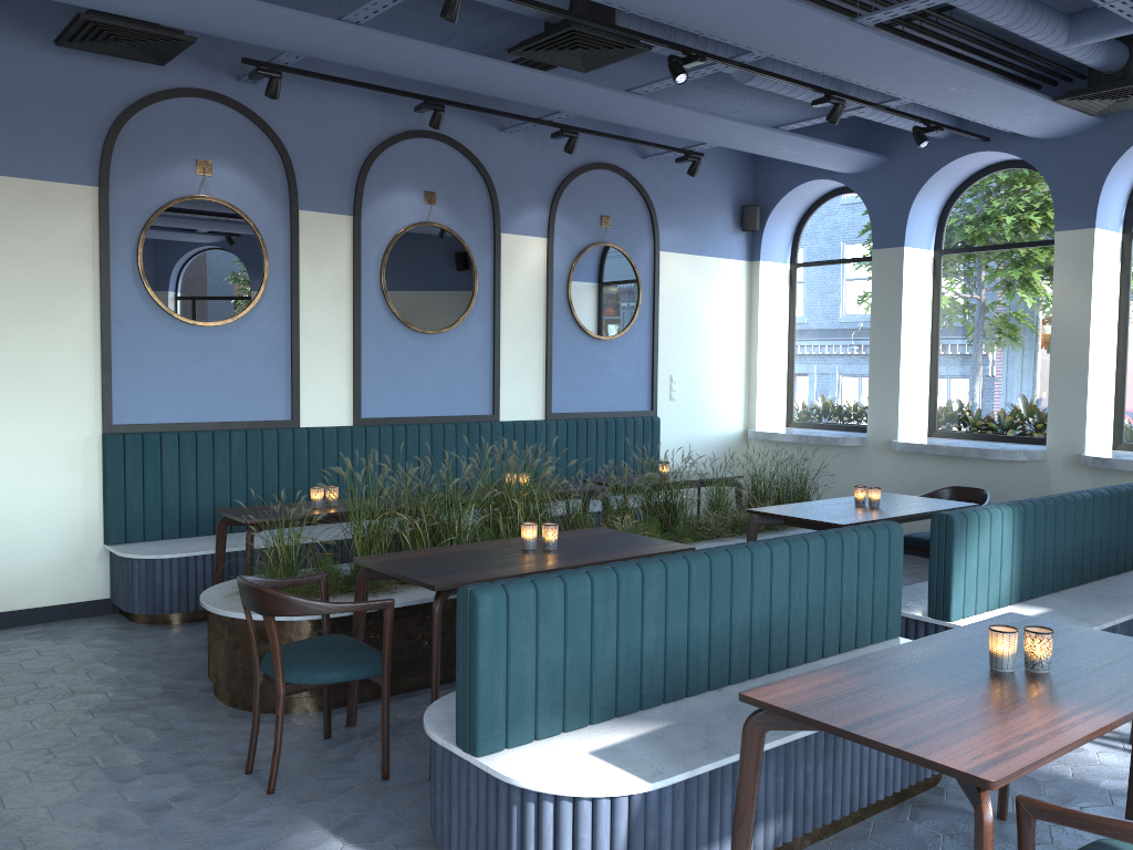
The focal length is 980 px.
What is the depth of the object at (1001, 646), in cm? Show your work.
Edges: (1004, 625), (1001, 672)
Real span ≈ 13.6 cm
Span in the image = √((1004 − 1001)² + (672 − 625)²) = 47 px
Distance = focal length × real span / span in the image = 980 × 13.6 / 47 = 283.6 cm
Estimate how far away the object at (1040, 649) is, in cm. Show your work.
Edges: (1039, 626), (1037, 673)
Real span ≈ 13.5 cm
Span in the image = √((1039 − 1037)² + (673 − 626)²) = 47 px
Distance = focal length × real span / span in the image = 980 × 13.5 / 47 = 281.5 cm
